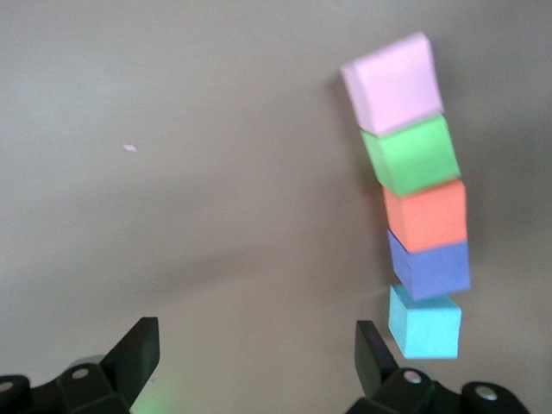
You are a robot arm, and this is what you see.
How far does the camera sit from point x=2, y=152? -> 35.1 cm
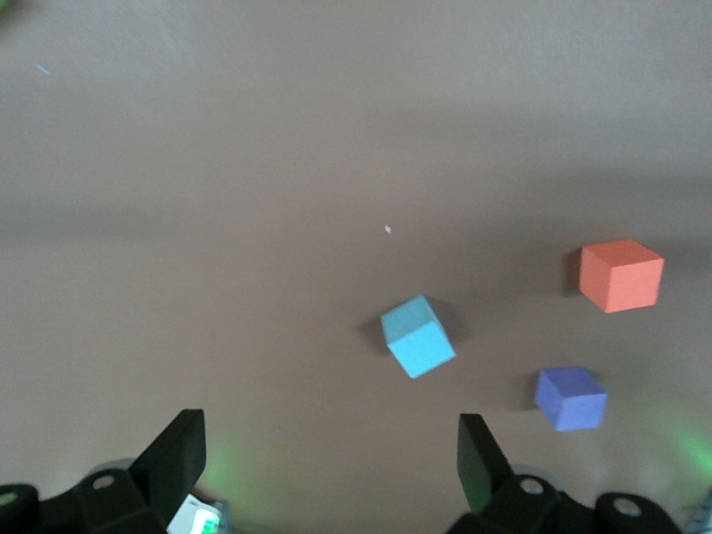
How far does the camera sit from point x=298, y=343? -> 54.6 cm
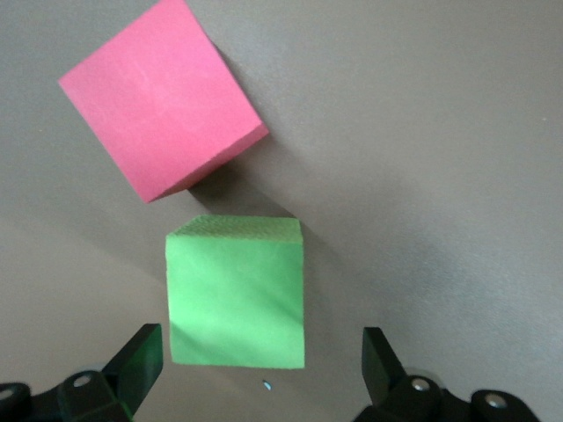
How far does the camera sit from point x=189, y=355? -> 15.1 cm
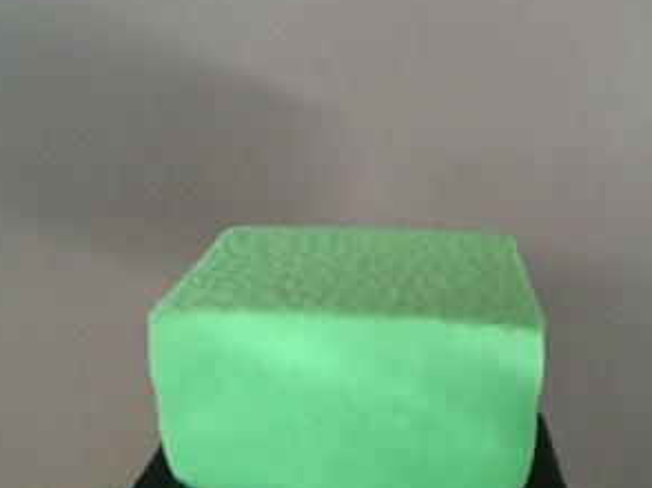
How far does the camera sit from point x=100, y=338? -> 32.7 cm
